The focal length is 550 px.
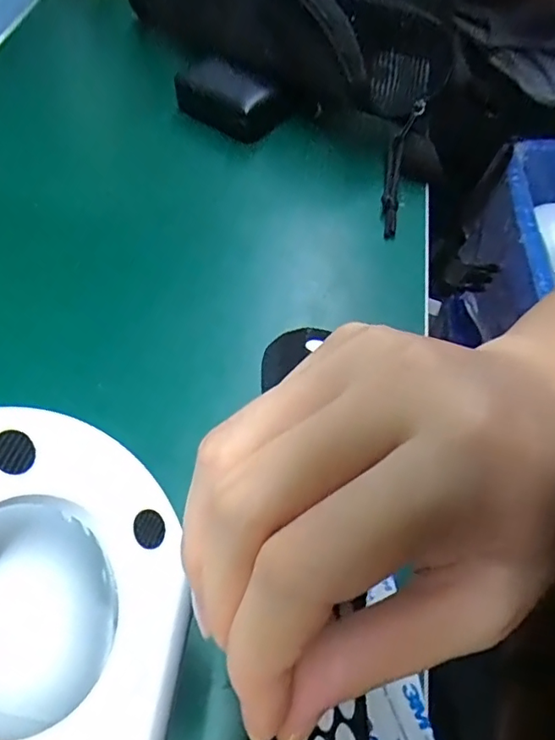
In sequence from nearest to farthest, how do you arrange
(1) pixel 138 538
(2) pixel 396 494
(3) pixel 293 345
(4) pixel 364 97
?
(2) pixel 396 494 < (1) pixel 138 538 < (3) pixel 293 345 < (4) pixel 364 97

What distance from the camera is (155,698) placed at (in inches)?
4.95

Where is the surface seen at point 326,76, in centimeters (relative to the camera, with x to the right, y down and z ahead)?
(3.1, -18.7, 35.2)

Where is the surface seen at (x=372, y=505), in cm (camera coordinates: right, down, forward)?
(1.6, 2.3, 9.4)

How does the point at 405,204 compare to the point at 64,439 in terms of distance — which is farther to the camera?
the point at 405,204

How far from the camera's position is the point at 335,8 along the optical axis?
1.075 feet

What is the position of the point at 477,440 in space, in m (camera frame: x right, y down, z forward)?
(0.033, 0.012, 0.090)

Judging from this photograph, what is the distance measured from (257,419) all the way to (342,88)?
0.302 metres

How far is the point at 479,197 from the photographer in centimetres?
70.6

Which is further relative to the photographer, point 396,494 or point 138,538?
point 138,538

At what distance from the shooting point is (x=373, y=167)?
1.140 ft

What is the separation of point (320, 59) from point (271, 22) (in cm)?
4.6

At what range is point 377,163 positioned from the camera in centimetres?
34.6

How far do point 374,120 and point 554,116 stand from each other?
0.596m

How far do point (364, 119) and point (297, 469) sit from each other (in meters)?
0.306

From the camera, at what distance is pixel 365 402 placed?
0.104m

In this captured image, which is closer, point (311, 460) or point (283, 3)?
point (311, 460)

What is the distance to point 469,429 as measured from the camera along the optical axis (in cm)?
9.1

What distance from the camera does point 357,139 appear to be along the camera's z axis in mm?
353

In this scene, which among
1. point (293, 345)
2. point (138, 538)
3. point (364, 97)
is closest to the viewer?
point (138, 538)

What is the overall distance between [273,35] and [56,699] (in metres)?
0.383

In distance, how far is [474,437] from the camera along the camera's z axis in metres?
0.091

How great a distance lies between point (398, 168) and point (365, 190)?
0.023 meters
